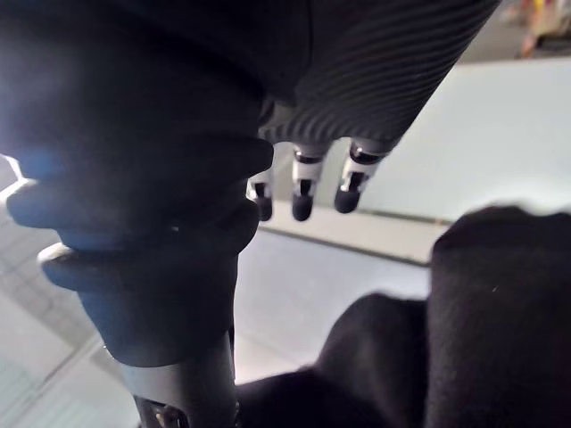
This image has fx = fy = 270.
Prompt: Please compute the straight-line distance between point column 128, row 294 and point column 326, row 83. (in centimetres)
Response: ~6.6 cm

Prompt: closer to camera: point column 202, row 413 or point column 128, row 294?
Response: point column 128, row 294

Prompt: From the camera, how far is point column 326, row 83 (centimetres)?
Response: ~6.3 cm

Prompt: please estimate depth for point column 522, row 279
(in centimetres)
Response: ~9.3 cm

